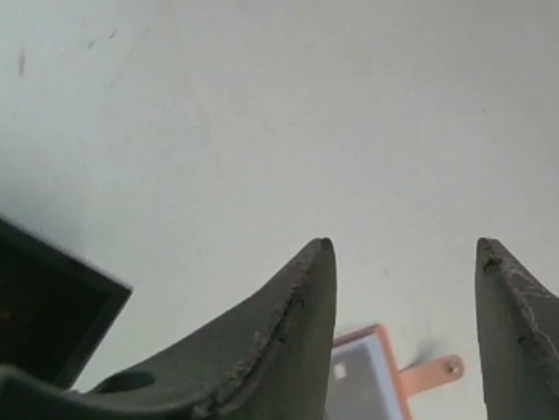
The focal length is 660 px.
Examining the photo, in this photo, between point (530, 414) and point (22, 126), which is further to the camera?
point (22, 126)

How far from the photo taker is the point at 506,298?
0.327ft

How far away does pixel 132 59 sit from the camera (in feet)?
1.75

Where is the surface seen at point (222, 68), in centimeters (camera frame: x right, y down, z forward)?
(-4.4, -11.8, 55.9)

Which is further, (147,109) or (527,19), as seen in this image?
(527,19)

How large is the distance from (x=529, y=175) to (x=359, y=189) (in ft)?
0.67

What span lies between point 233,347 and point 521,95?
2.178 ft

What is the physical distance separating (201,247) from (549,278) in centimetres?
34.7

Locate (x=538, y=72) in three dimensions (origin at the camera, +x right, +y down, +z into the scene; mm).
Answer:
(291, -155, 698)

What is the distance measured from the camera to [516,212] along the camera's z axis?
2.086 ft

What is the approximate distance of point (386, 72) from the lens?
619mm

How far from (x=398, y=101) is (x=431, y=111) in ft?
0.12

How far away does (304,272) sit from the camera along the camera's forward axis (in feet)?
0.40

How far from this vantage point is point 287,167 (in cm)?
55.8

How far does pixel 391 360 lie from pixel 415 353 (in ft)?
0.09

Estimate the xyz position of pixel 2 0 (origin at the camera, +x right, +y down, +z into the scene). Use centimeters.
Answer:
(-19.5, -15.2, 51.2)

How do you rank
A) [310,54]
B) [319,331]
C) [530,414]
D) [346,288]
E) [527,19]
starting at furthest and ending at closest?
[527,19], [310,54], [346,288], [319,331], [530,414]

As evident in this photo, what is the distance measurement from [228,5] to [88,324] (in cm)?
30.2

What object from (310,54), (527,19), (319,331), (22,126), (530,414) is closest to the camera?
(530,414)

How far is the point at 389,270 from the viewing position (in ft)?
1.86

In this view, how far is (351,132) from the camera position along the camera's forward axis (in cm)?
58.8

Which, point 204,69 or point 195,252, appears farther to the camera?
point 204,69

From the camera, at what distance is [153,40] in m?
0.54
